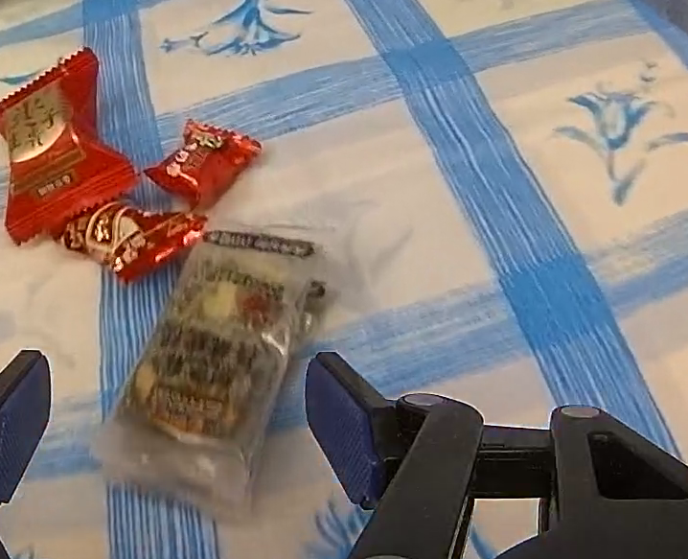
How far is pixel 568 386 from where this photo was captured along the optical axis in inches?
7.59

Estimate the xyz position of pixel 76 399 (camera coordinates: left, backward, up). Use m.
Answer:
(0.079, -0.204, -0.038)

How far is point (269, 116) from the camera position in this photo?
0.863 feet

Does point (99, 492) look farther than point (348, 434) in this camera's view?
Yes

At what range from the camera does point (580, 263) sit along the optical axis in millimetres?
215

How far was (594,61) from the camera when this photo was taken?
0.265 m

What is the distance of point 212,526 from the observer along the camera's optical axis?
179 mm

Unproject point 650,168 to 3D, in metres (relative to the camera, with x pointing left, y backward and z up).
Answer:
(-0.109, -0.233, 0.035)

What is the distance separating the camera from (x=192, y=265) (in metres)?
0.208

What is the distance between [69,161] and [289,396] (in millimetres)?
112

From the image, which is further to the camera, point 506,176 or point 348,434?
point 506,176

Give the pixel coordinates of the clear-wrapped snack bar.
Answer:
(219, 364)

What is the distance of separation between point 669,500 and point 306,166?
19.1 cm

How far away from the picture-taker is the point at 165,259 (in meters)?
0.227

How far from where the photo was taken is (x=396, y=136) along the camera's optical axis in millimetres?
252

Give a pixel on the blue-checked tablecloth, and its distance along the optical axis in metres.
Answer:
(513, 203), 0.231 metres

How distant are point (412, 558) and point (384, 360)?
0.138 meters

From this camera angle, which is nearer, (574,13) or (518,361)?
(518,361)

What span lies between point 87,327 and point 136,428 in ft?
0.187
